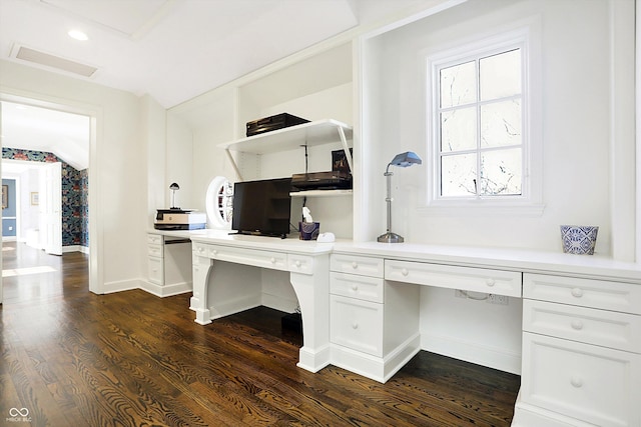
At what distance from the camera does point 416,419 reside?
1663 mm

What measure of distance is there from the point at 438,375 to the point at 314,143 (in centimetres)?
203

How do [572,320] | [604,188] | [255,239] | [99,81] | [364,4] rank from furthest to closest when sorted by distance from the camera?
[99,81], [255,239], [364,4], [604,188], [572,320]

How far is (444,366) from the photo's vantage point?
7.30ft

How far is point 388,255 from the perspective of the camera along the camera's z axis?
2.00 metres

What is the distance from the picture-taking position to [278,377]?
82.3 inches

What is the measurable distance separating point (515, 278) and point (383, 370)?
3.10 feet

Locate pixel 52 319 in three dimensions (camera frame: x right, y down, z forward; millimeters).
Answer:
(-2499, 990, 3143)

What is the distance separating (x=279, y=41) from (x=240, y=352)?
2.45 m

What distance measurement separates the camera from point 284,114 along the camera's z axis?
2707 millimetres

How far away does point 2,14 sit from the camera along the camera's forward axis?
2.71 m

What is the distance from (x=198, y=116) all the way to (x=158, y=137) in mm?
581

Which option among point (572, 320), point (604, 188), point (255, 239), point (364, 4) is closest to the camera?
point (572, 320)

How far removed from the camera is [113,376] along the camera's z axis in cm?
210

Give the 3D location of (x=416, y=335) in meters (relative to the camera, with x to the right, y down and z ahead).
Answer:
(0.69, 0.88, 2.43)

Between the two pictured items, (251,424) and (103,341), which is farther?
(103,341)

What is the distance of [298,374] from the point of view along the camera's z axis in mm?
2125

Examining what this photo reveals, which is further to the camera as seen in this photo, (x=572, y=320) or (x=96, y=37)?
(x=96, y=37)

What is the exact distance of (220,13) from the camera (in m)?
2.67

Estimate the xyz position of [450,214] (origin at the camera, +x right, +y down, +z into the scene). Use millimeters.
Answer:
(905, 7, 2352)

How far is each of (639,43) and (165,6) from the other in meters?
3.03

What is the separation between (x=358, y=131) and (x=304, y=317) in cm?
135
